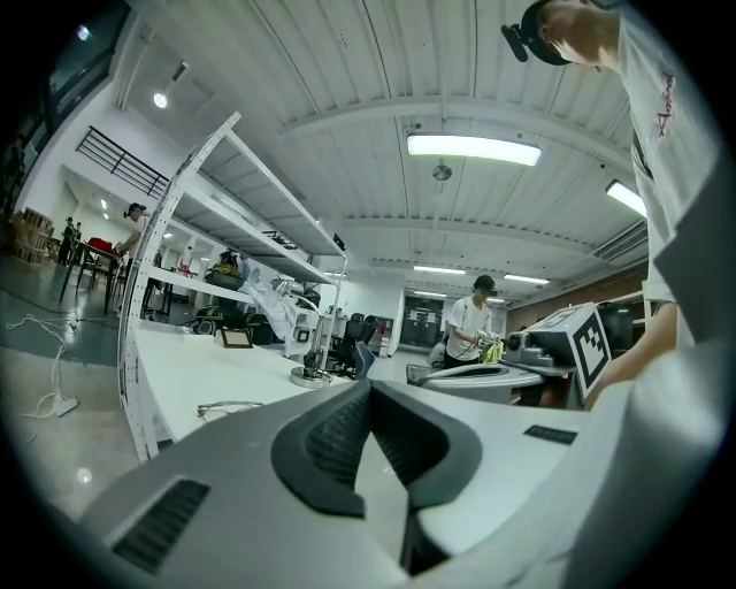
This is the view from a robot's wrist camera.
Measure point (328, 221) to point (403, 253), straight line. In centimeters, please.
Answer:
222.2 centimeters.
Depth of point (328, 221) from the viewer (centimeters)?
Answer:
272.6 centimeters.
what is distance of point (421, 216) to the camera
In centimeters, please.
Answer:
273.8 centimeters.
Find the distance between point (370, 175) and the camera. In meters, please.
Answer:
2.056 meters.
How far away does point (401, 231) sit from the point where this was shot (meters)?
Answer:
3.315 meters.
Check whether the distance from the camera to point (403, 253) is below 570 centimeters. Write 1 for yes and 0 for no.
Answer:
1
